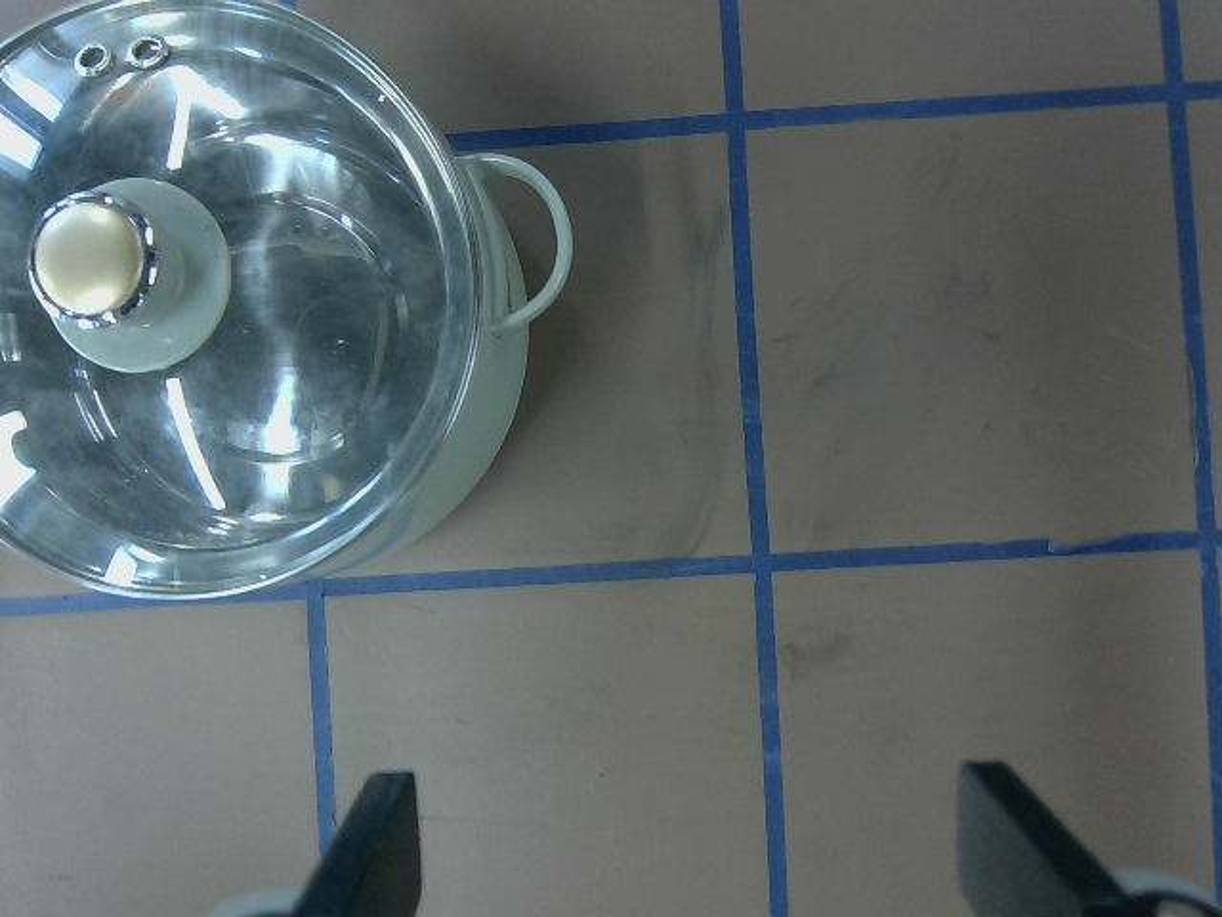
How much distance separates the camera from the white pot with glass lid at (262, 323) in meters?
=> The white pot with glass lid at (262, 323) lies at roughly 0.396 m from the camera.
